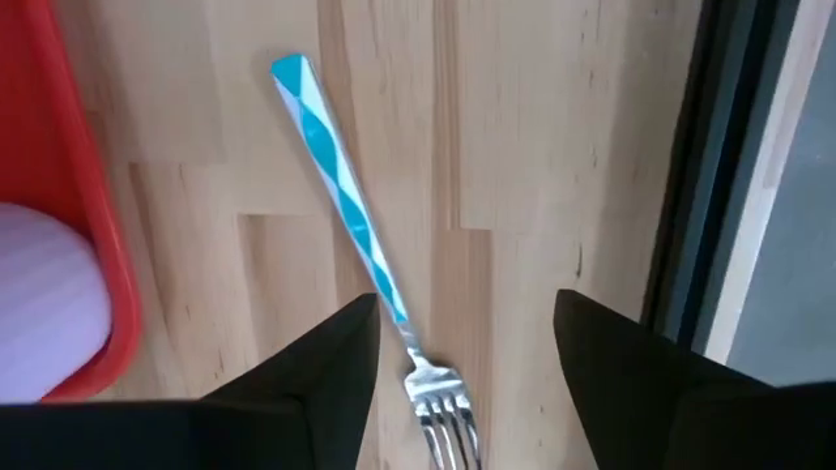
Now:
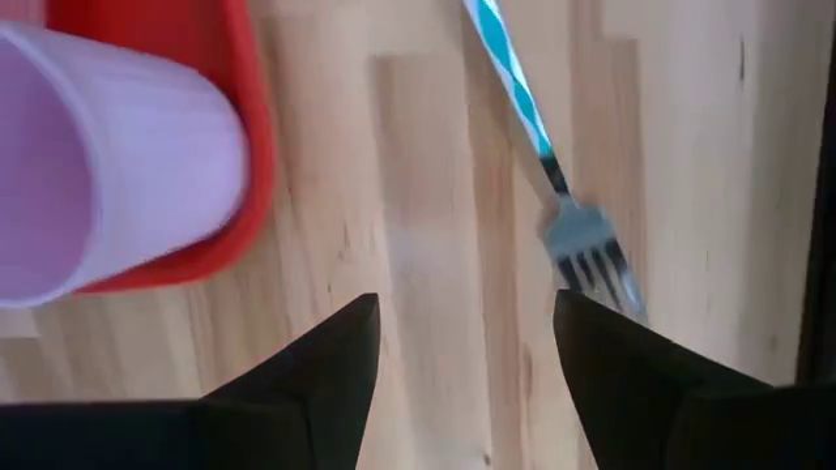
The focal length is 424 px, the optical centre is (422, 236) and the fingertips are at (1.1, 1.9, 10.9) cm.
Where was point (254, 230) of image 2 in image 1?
[131, 349]
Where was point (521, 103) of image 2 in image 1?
[380, 285]
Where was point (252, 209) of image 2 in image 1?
[126, 331]
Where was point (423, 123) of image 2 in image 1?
[293, 278]
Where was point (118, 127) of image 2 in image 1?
out of view
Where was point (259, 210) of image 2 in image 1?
[134, 332]
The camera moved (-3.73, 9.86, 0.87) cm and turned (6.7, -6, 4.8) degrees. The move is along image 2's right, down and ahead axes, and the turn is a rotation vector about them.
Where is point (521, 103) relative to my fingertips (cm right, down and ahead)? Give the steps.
In image 1: (380, 285)
Lens distortion: small
Corrected for the turn = (380, 285) rotated by (-6.7, 6, -4.8) degrees = (431, 337)
Shift in y = 337 - 103 = 234 px
Pixels from centre = 337 - 236 = 101 px
Depth = (focal length × move down - pixels from centre × move ahead) / shift = (424 × 9.86 - 101 × 0.87) / 234 = (4180.64 - 87.87) / 234 = 4092.77 / 234 = 17.5 cm
Right of the camera = (x - centre x) × depth / focal length = (521 - 422) × 17.5 / 424 = 4.1 cm
Down from the camera = (y - centre y) × depth / focal length = (103 - 236) × 17.5 / 424 = -5.5 cm
From the fingertips = (right, down, depth) - fingertips = (4.1, -5.5, 17.5) - (1.1, 1.9, 10.9) = (3.0, -7.4, 6.6) cm
Would the fingertips close on that exact spot? no
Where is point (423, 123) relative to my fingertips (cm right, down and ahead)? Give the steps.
In image 1: (293, 278)
Lens distortion: small
Corrected for the turn = (293, 278) rotated by (-6.7, 6, -4.8) degrees = (344, 336)
Shift in y = 336 - 123 = 213 px
Pixels from centre = 336 - 236 = 100 px
Depth = (focal length × move down - pixels from centre × move ahead) / shift = (424 × 9.86 - 100 × 0.87) / 213 = (4180.64 - 87) / 213 = 4093.64 / 213 = 19.2 cm
Right of the camera = (x - centre x) × depth / focal length = (423 - 422) × 19.2 / 424 = 0.0 cm
Down from the camera = (y - centre y) × depth / focal length = (123 - 236) × 19.2 / 424 = -5.1 cm
From the fingertips = (right, down, depth) - fingertips = (0.0, -5.1, 19.2) - (1.1, 1.9, 10.9) = (-1.1, -7.0, 8.3) cm
Would the fingertips close on that exact spot? no
